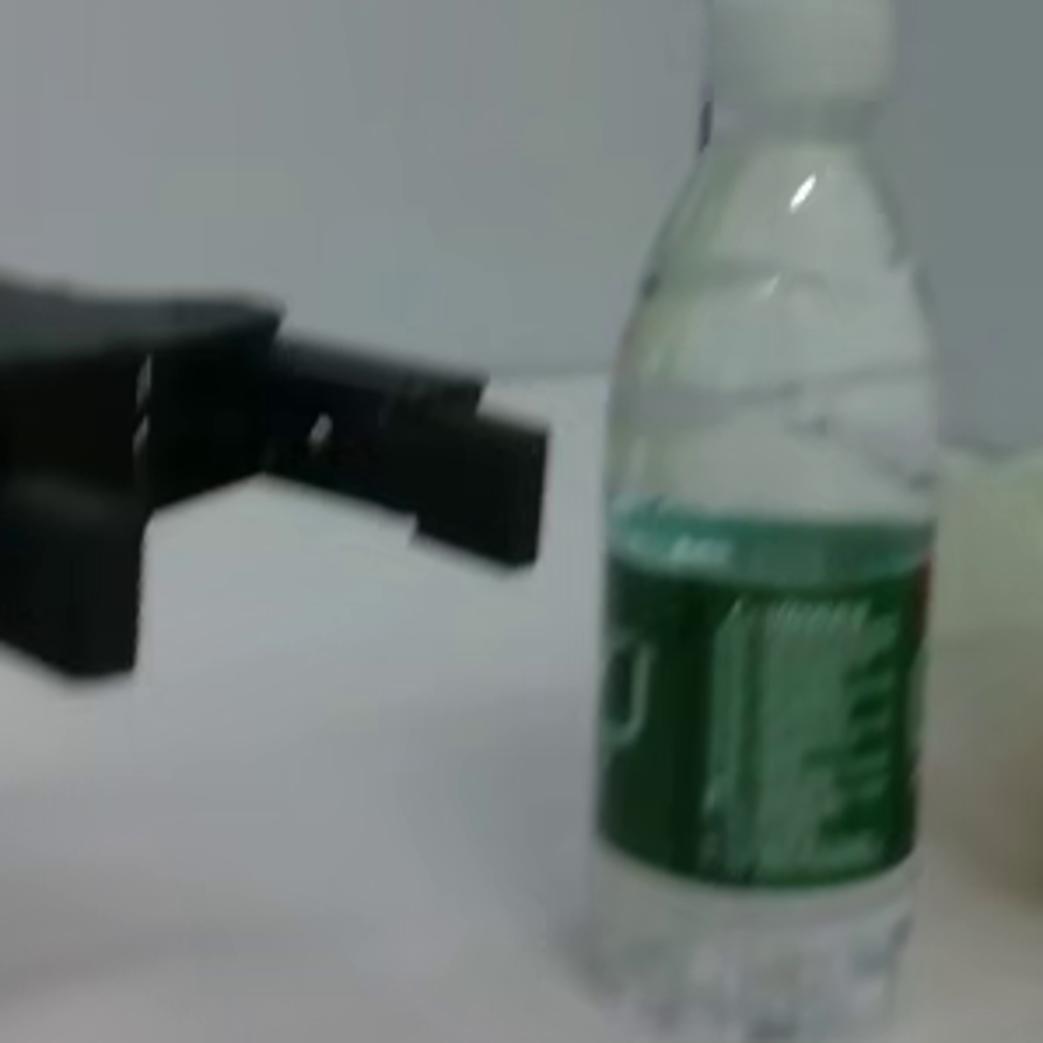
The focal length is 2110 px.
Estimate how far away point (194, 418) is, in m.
0.348
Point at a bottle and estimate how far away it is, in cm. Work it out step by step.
Location: (778, 365)
Edges: (605, 509), (934, 526)
Apparent span = √((934 − 605)² + (526 − 509)²) = 329 px
True span ≈ 5.7 cm
Depth = focal length × true span ÷ apparent span = 2110 × 5.7 ÷ 329 = 36.6 cm
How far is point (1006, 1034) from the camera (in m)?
0.375
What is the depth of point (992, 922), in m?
0.420
